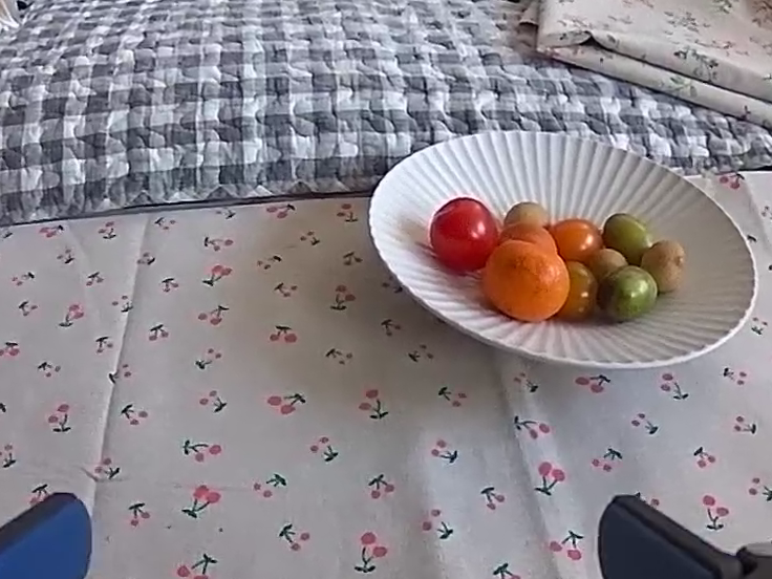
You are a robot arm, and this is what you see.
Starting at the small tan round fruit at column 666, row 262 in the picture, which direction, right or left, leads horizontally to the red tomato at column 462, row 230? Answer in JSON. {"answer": "left"}
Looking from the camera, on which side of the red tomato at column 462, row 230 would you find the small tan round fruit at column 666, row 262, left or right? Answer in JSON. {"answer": "right"}
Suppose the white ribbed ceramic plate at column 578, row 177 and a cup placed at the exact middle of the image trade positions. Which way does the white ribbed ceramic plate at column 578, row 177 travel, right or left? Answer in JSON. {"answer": "left"}
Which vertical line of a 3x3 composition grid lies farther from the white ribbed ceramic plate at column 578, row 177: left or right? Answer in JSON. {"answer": "left"}
